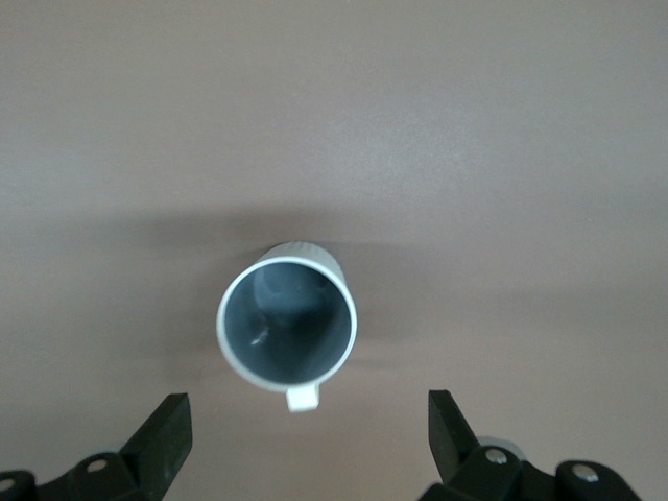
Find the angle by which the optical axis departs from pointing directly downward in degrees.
9
